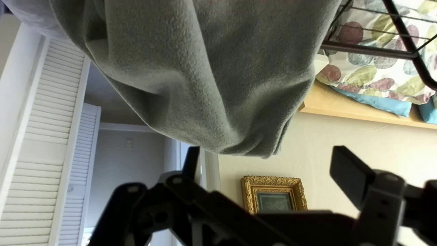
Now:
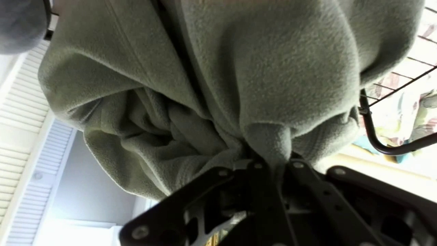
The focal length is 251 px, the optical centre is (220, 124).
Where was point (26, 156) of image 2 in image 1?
[60, 168]
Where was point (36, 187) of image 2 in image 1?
[71, 199]
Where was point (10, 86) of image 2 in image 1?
[35, 103]
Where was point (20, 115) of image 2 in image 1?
[49, 130]
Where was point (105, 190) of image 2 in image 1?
hidden
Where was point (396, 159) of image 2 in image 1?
[421, 116]
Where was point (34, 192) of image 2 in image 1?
[70, 203]
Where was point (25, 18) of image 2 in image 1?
out of view
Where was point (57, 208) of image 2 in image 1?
[92, 217]
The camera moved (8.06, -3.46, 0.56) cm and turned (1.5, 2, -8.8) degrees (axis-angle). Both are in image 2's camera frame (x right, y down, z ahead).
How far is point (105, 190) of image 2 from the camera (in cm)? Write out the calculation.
Same point in image 1: hidden, so can't triangulate
Depth ≈ 265.6 cm
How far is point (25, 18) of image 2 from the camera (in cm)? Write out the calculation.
Same point in image 1: out of view, so can't triangulate
Depth ≈ 24.3 cm
